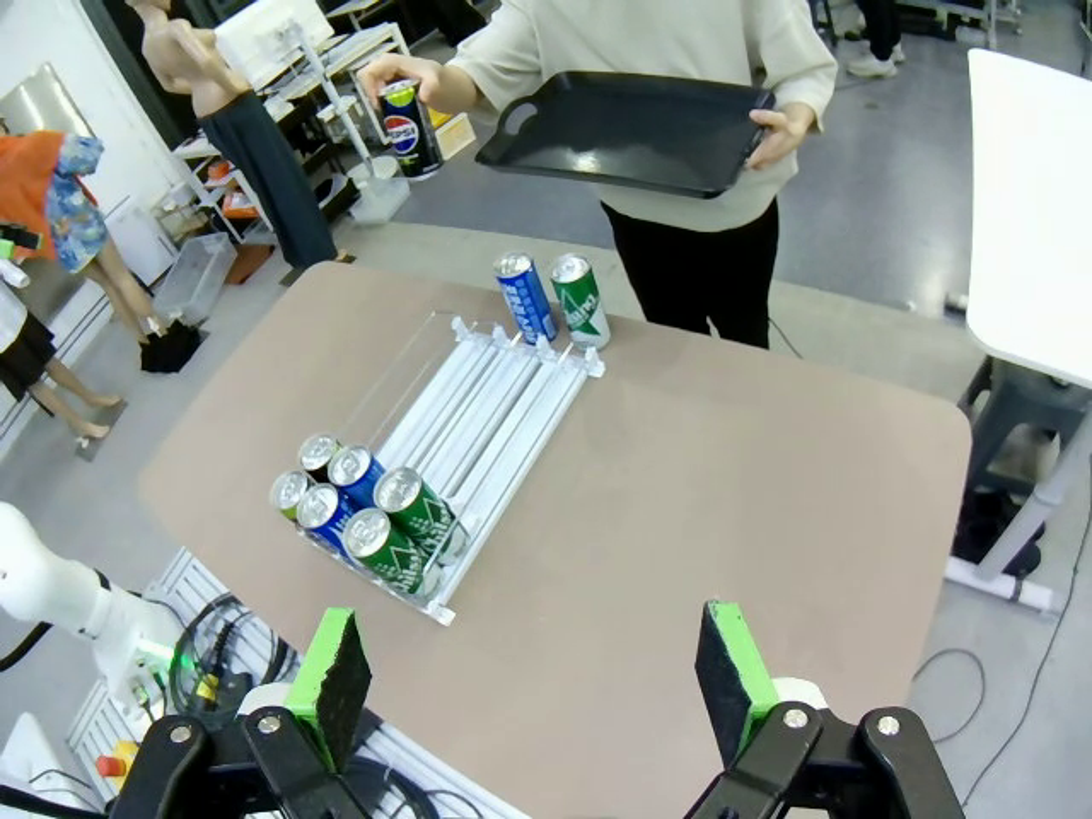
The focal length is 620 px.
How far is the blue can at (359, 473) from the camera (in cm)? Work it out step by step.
Real size ≈ 4.6 cm
Endpoints: (345, 492), (373, 458)
Size in pixels = sqrt((373 - 345)^2 + (492 - 458)^2) = 44 px
Depth = focal length * real size / size in pixels = 620 * 4.6 / 44 = 64.8 cm
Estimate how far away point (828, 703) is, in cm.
49.0
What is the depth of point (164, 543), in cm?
214.4
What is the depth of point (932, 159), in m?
2.24
